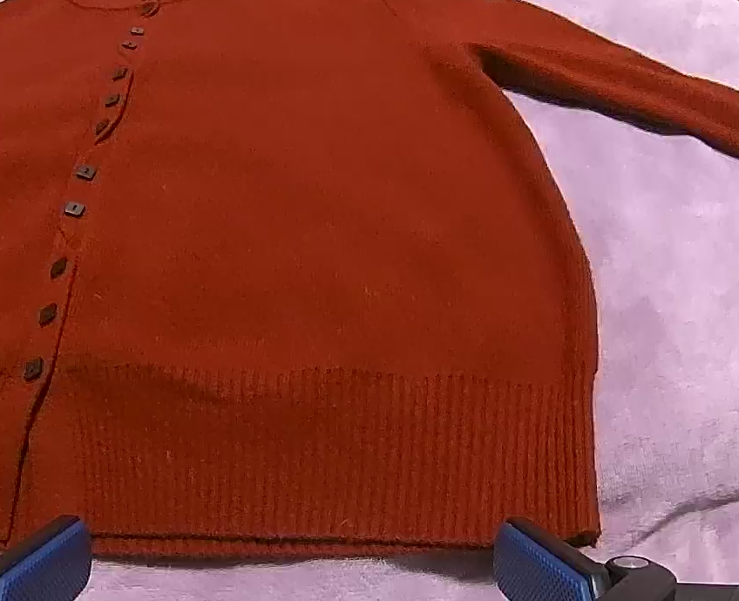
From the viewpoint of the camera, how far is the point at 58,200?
308mm

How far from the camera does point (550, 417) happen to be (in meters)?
0.23

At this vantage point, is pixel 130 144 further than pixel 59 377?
Yes

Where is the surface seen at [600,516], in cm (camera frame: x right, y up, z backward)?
(7.8, -6.9, -19.8)

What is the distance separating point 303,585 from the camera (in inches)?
8.42

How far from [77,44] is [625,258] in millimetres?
394

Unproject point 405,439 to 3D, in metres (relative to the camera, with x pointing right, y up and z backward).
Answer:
(0.014, -0.050, -0.232)

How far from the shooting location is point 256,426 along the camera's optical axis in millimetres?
232

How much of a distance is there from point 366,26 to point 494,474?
32.0cm

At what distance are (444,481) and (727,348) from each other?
14.5cm

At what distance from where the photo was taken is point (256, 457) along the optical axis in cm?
22.8

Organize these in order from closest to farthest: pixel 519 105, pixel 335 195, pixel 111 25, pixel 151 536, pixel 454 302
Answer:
pixel 151 536
pixel 454 302
pixel 335 195
pixel 519 105
pixel 111 25

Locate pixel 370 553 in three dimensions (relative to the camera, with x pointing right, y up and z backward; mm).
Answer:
(2, -89, -218)

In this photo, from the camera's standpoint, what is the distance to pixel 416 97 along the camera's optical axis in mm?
363

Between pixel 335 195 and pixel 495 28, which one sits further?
pixel 495 28

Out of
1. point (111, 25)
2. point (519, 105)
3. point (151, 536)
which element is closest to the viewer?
point (151, 536)

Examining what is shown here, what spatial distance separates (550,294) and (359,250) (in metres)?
0.09

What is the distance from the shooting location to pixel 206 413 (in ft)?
0.76

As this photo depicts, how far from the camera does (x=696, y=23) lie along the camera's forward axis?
1.585 ft

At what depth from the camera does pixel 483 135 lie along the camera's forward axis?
1.111 ft

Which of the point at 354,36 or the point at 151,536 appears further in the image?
the point at 354,36

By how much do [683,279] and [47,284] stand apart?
295 mm

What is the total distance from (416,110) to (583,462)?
221 mm
